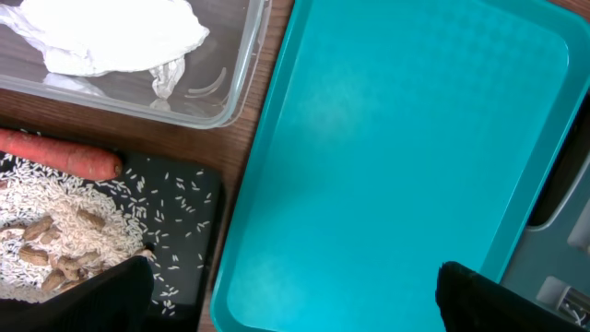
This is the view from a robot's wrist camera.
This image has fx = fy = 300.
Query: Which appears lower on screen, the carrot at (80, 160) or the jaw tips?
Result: In the shot, the jaw tips appear lower than the carrot at (80, 160).
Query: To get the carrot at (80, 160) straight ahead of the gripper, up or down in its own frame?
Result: Go down.
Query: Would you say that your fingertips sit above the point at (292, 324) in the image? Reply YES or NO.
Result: YES.
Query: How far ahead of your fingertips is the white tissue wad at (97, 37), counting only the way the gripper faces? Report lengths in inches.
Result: Approx. 6.6in.
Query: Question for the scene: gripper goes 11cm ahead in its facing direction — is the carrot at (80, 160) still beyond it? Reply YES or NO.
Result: YES
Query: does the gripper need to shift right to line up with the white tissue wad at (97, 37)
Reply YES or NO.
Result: NO
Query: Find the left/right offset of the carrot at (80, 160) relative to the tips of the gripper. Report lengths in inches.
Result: 7.0in to the left, approximately.
